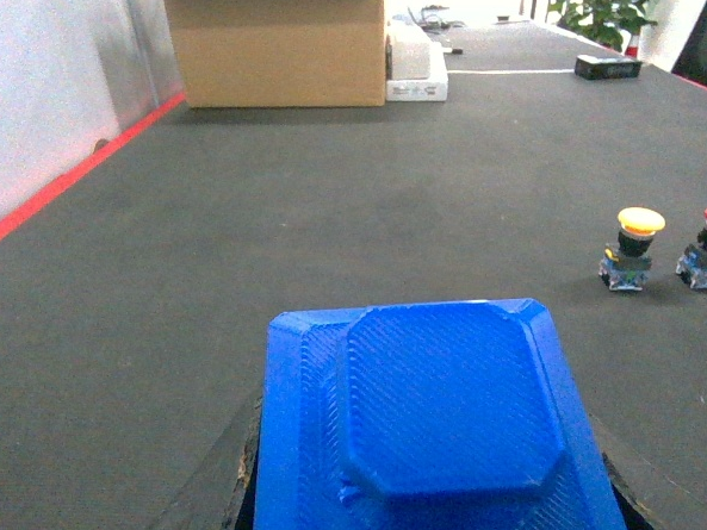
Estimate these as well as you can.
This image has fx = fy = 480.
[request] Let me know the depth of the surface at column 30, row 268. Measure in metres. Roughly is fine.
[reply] Around 0.57 m.
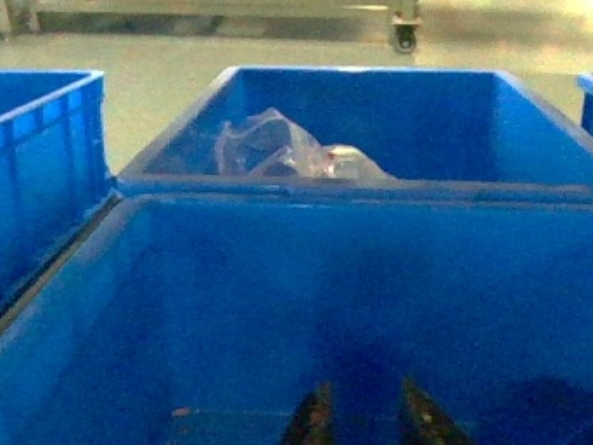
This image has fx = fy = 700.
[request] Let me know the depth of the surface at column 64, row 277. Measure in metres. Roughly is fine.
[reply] Around 0.33 m.
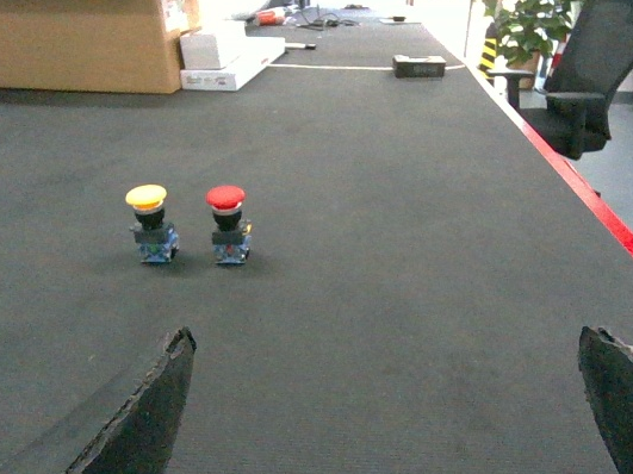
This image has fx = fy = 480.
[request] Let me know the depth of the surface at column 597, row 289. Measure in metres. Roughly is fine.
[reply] Around 0.47 m.
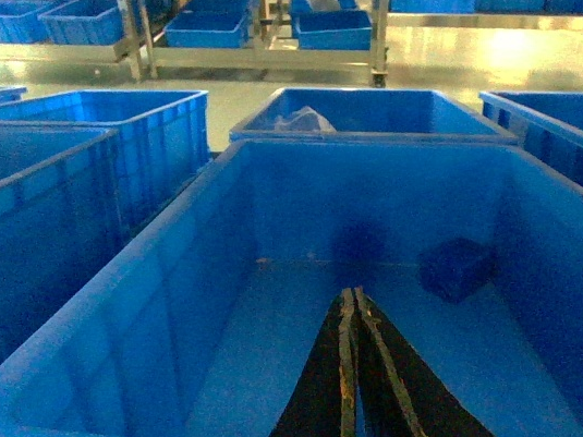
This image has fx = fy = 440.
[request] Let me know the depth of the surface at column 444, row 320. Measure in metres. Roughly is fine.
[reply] Around 0.44 m.
